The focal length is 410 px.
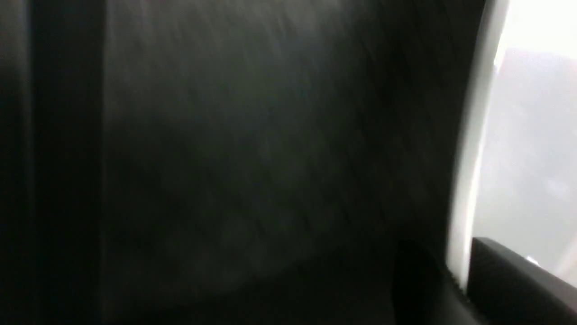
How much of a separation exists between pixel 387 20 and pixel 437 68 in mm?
21

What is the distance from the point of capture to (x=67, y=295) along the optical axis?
0.09 m

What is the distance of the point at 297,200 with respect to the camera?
0.10 metres

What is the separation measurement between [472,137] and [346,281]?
0.06 m

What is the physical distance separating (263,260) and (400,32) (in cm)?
6.7

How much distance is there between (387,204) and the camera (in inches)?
4.41

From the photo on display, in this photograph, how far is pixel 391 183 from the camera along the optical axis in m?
0.11

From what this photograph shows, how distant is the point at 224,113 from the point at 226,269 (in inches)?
1.48

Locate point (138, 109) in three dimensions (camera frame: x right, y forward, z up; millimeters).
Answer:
(-31, 84, 12)

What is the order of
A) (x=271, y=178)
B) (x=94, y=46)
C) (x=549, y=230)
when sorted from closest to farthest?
(x=94, y=46), (x=271, y=178), (x=549, y=230)

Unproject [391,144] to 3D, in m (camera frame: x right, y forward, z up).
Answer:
(0.027, 0.110, 0.006)

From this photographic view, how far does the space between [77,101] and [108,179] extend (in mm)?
17

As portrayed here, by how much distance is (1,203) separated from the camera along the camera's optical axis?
7.3 centimetres

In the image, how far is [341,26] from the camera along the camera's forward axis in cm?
9.8

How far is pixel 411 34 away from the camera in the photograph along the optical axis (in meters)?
0.10

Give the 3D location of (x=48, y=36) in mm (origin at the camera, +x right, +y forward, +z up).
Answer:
(-44, 74, 24)

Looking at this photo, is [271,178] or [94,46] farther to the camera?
[271,178]

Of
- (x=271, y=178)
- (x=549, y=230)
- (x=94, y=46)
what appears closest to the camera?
(x=94, y=46)

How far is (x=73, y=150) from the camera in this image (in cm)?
8.0

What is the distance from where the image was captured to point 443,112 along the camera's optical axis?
11.5 centimetres

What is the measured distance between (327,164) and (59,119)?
0.06 meters

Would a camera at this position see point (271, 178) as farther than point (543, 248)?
No

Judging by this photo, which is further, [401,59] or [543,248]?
[543,248]
